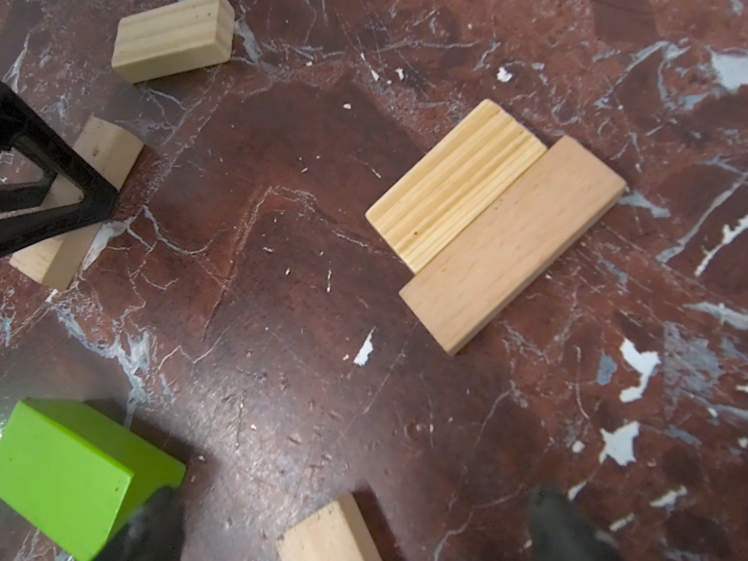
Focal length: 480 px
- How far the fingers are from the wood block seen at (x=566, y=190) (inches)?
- approx. 4.5 in
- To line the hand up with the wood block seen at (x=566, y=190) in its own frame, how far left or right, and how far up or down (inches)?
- right 2.8 in, up 1.1 in
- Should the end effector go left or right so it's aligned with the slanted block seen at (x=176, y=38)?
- left
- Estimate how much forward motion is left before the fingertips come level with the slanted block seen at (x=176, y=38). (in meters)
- approx. 0.189 m
